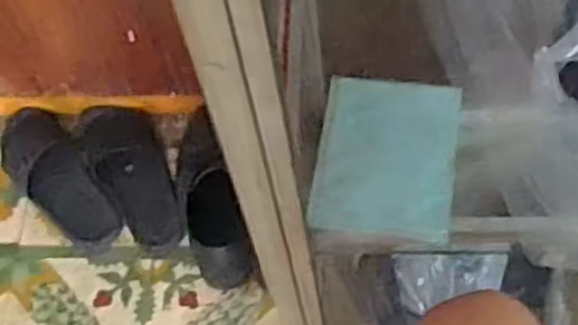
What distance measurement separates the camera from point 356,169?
69.8 centimetres

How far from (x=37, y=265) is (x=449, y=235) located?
713mm

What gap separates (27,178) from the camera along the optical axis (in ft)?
3.943

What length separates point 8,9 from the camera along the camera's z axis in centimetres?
106.6

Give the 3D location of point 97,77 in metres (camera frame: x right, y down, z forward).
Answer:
(-0.273, -0.121, 1.180)

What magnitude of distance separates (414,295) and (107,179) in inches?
19.87

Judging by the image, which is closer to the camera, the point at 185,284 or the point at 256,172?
the point at 256,172

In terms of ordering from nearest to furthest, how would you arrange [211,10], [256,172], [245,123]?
[211,10] < [245,123] < [256,172]

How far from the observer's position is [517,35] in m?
0.731

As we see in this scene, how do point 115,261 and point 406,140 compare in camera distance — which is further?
point 115,261

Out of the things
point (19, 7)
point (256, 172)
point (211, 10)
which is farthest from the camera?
point (19, 7)

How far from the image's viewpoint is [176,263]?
1.157 meters

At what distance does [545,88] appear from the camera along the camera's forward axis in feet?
2.293

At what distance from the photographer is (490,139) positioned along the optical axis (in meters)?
0.723

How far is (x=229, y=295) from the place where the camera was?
44.05 inches

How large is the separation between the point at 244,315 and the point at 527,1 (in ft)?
1.905

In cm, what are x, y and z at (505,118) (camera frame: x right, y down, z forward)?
(19.3, -3.9, 71.6)

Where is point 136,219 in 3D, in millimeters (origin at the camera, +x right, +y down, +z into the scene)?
(-218, 82, 1183)

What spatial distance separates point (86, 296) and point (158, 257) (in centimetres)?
11.2

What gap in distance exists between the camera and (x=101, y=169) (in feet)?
3.939

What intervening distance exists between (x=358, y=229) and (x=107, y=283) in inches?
23.60
